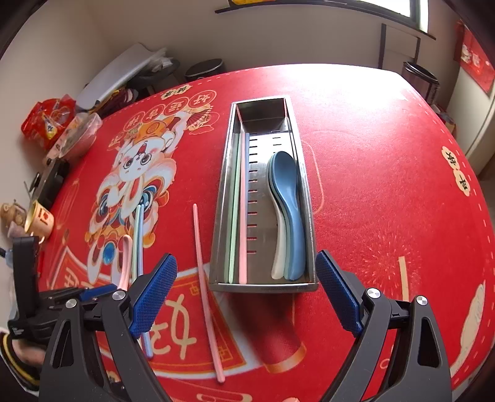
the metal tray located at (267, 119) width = 0.09 m
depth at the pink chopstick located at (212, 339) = 0.16 m
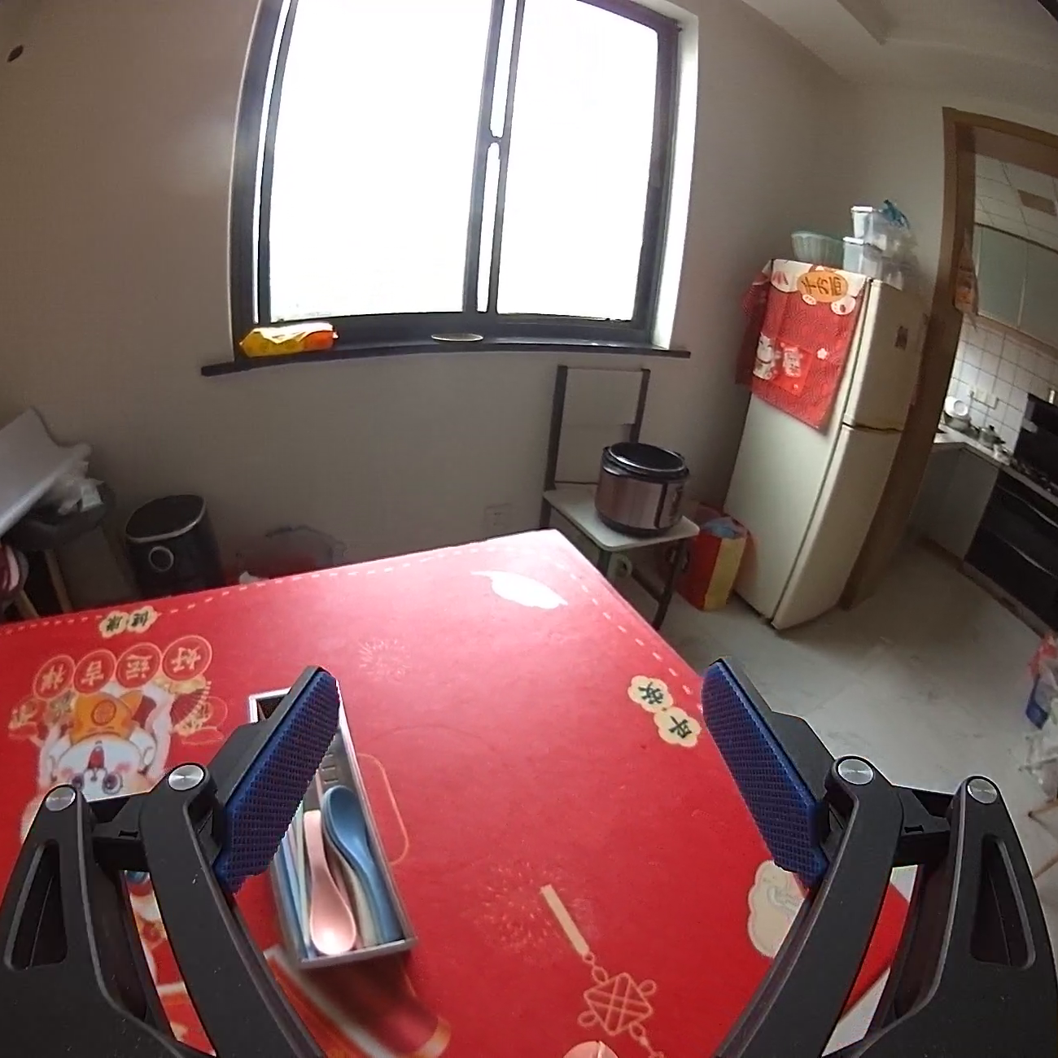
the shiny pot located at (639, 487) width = 0.25 m
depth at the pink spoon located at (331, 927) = 0.28 m
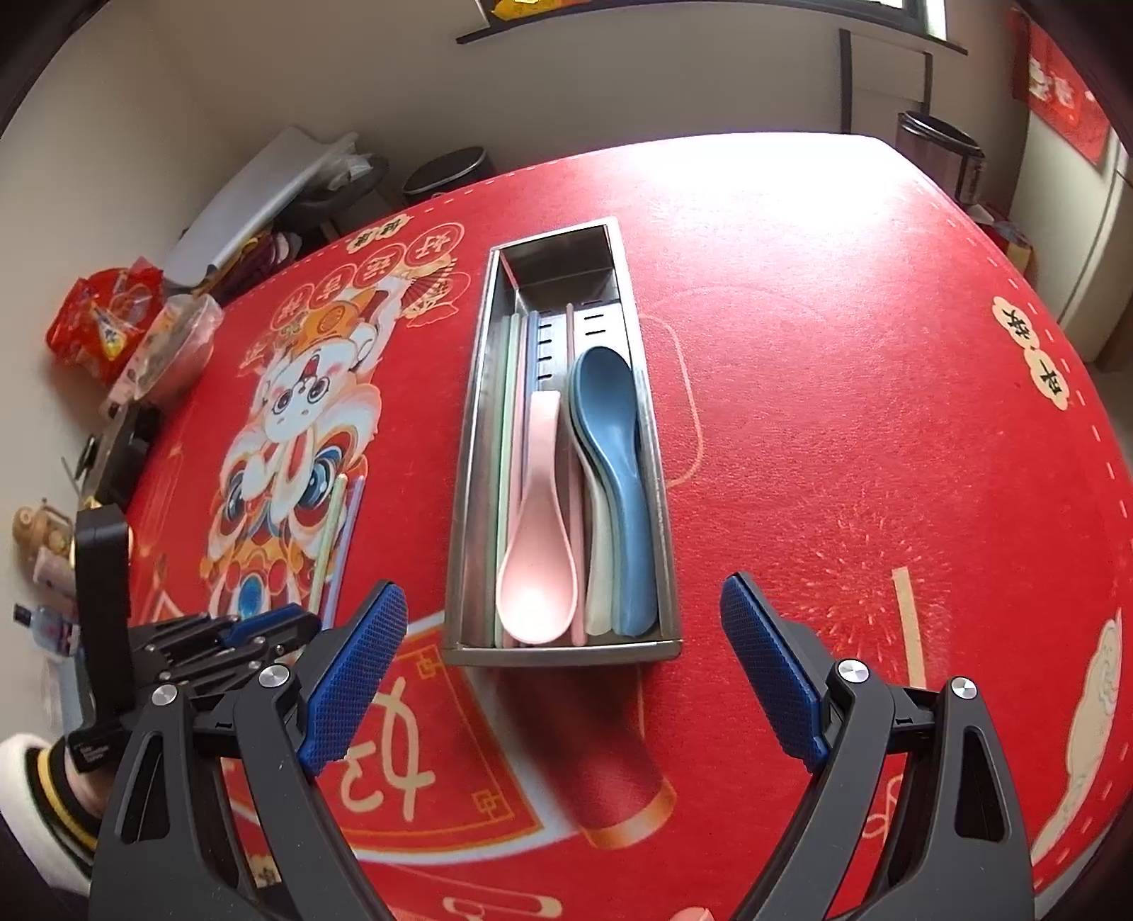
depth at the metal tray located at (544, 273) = 0.32 m
